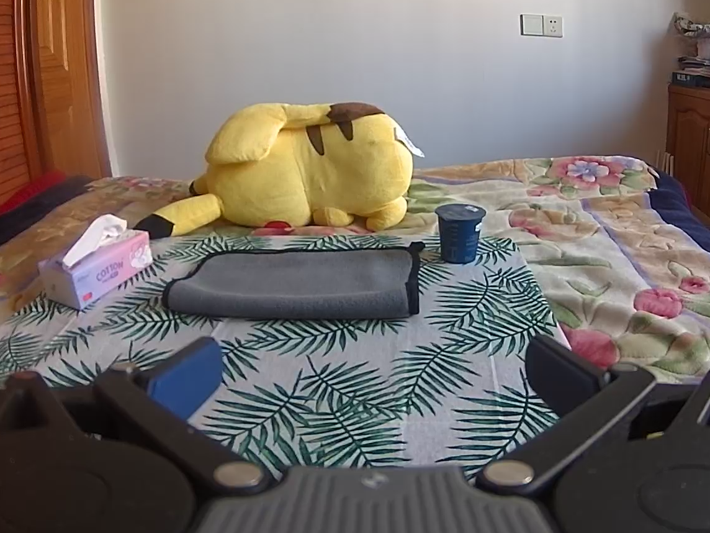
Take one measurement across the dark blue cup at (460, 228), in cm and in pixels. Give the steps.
Real span ≈ 8.0 cm
Endpoints: (460, 204), (460, 263)
Apparent span = 263 - 204 = 59 px
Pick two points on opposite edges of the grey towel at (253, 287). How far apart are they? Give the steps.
Real span ≈ 29.7 cm
Endpoints: (164, 291), (417, 280)
Apparent span = √((417 - 164)² + (291 - 280)²) = 253 px
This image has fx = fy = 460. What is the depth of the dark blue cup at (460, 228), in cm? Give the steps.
Distance from the camera = focal length × real span / apparent span = 460 × 8.0 / 59 = 62.4 cm
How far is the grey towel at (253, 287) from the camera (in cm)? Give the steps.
Distance from the camera = focal length × real span / apparent span = 460 × 29.7 / 253 = 54.0 cm
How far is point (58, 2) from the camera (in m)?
1.397
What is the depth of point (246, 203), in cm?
78.2
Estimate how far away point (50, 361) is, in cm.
37.5
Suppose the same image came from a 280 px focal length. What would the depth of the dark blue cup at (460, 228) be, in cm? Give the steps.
Distance from the camera = focal length × real span / apparent span = 280 × 8.0 / 59 = 38.0 cm
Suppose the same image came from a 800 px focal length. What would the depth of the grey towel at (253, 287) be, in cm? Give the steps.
Distance from the camera = focal length × real span / apparent span = 800 × 29.7 / 253 = 93.9 cm
